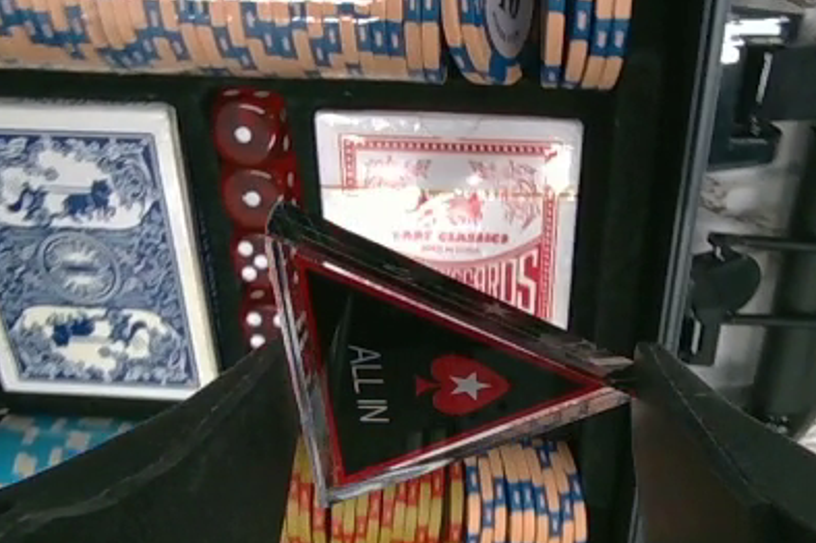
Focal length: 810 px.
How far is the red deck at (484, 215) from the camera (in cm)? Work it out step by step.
Physical size ≈ 6.5 cm
Opposite edges: (321, 203), (575, 223)
Apparent size = √((575 − 321)² + (223 − 203)²) = 255 px
Depth = focal length × physical size ÷ apparent size = 810 × 6.5 ÷ 255 = 20.6 cm
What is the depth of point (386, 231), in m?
0.21
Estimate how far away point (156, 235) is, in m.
0.21
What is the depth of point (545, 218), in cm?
20.8
